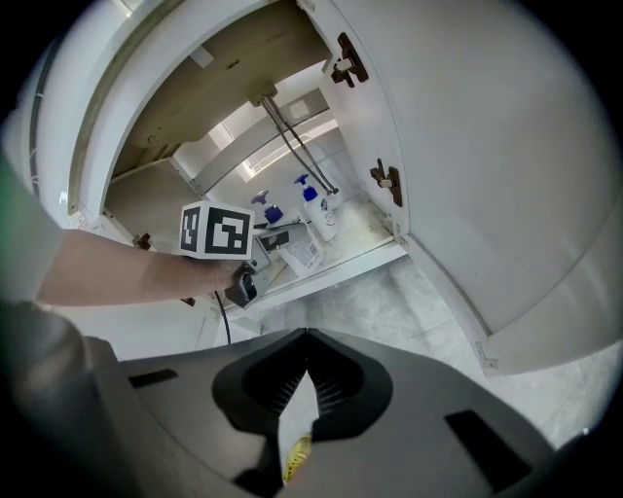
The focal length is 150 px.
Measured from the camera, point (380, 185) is 8.5 inches away.
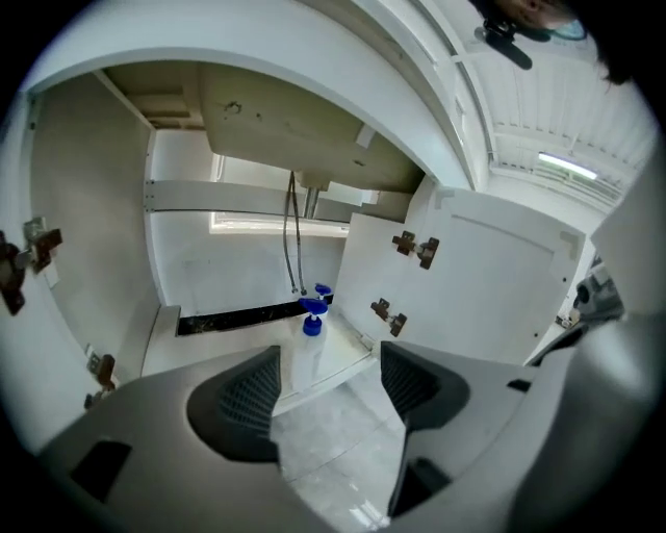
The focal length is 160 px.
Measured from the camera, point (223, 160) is 16.6 inches away.
